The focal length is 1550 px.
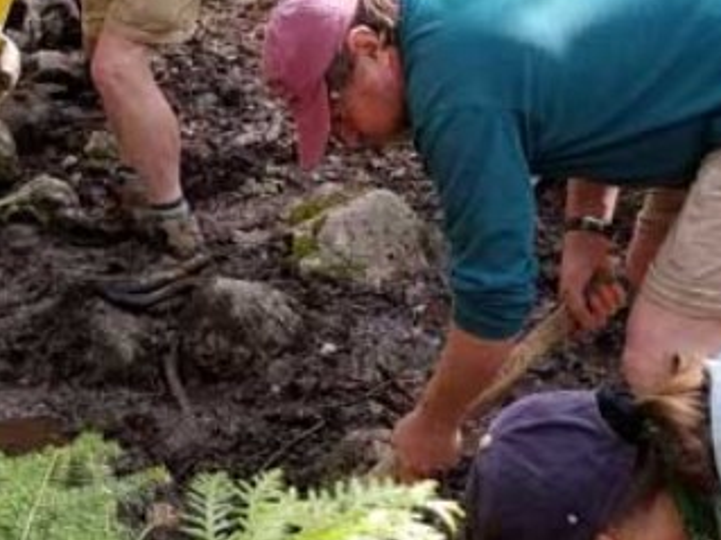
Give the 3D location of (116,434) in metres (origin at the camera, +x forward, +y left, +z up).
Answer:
(4.46, 0.70, -0.47)

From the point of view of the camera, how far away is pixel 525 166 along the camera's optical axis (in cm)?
318

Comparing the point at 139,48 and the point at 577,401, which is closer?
the point at 577,401

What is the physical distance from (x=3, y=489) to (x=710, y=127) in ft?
6.14

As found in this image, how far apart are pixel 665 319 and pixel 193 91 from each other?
3.17 metres

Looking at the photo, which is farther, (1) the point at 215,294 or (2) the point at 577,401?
(1) the point at 215,294

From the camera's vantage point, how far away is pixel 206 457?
171 inches

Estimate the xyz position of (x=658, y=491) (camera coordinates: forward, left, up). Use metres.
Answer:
(2.26, -0.42, -0.31)

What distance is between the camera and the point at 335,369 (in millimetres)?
4692

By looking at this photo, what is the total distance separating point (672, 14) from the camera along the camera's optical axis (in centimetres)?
328

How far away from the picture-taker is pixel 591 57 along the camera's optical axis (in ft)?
10.6

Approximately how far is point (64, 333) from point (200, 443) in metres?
0.73

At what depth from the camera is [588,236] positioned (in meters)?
3.98

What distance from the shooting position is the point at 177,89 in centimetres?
648

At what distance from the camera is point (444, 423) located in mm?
3458

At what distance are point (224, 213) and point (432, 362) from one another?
1286mm

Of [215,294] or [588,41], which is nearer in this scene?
[588,41]

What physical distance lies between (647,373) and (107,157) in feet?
9.29

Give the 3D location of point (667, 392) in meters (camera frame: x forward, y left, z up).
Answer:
(2.28, -0.44, -0.17)

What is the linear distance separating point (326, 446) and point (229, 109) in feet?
7.80

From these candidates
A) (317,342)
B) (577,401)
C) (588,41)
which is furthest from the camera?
(317,342)

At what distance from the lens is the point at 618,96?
10.7ft

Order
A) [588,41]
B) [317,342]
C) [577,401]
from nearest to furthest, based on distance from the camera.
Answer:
[577,401]
[588,41]
[317,342]
